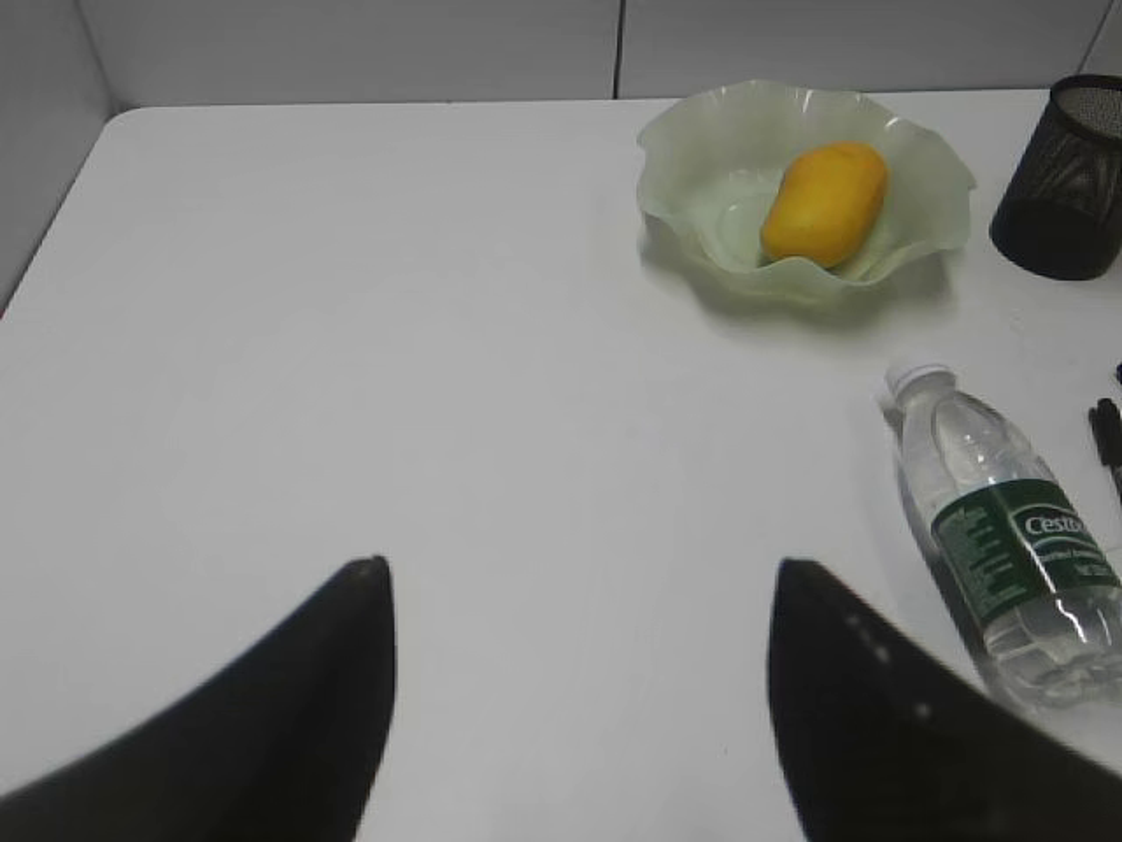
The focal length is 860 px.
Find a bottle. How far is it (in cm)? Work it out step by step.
Location: (1007, 535)
Endpoints: (927, 364), (1093, 696)
Size in pixels = sqrt((1093 - 927)**2 + (696 - 364)**2) = 371 px
Physical size ~ 16.6 cm
Depth = focal length * physical size / size in pixels = 860 * 16.6 / 371 = 38.5 cm
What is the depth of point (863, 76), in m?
0.717
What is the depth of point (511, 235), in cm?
57.6
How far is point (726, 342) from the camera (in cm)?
51.1
